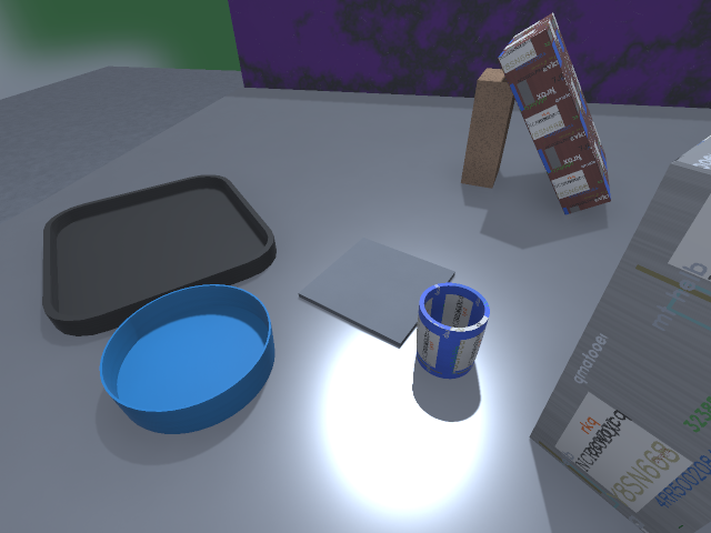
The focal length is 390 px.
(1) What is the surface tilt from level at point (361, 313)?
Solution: 0°
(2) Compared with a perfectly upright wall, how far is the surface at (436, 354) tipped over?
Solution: 2°
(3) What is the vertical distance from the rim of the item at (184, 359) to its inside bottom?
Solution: 1.7 cm
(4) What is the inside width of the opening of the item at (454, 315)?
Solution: 3.1 cm
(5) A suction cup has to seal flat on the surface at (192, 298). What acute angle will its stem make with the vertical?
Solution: 88°
